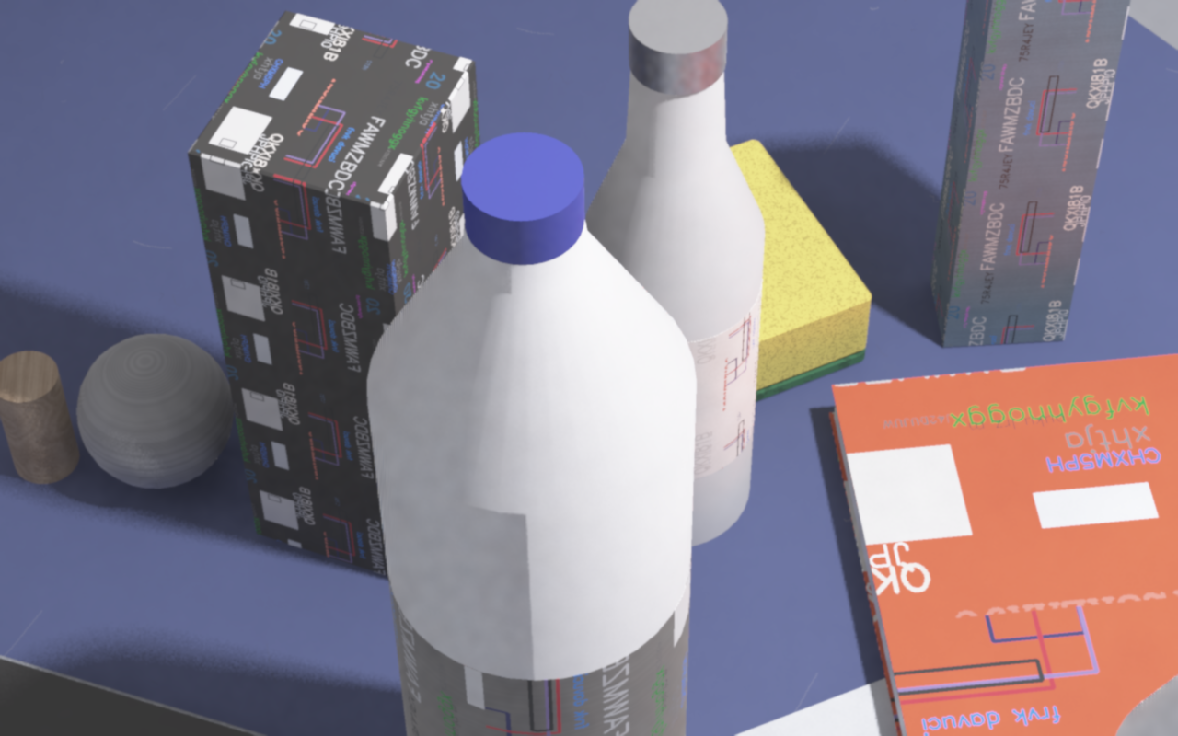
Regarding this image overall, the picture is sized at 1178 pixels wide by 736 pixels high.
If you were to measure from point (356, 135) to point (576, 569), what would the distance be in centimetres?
18.4

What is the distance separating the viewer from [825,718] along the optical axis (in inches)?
35.63

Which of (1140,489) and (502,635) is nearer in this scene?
(502,635)

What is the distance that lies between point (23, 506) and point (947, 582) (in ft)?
1.113

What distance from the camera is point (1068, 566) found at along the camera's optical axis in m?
0.924

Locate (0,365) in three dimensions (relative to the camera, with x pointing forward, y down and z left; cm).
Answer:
(95.1, -0.1, 21.3)

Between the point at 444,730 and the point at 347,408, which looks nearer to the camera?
the point at 444,730

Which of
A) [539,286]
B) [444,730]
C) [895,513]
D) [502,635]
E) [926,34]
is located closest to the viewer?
[539,286]

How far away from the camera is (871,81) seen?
1.110 meters

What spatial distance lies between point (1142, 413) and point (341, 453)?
29.7cm

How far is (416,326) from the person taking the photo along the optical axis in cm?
67.8

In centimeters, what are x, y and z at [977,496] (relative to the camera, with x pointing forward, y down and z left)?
(94.4, 4.6, -14.0)

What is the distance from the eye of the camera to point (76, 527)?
964 millimetres

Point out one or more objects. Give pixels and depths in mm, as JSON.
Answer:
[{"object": "ball", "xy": [155, 410], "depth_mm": 934}, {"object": "bottle", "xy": [536, 472], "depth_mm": 669}]

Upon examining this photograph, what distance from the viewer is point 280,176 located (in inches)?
31.54

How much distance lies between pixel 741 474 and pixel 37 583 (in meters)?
0.257

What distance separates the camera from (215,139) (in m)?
0.811

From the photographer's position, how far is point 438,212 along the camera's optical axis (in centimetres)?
84.1
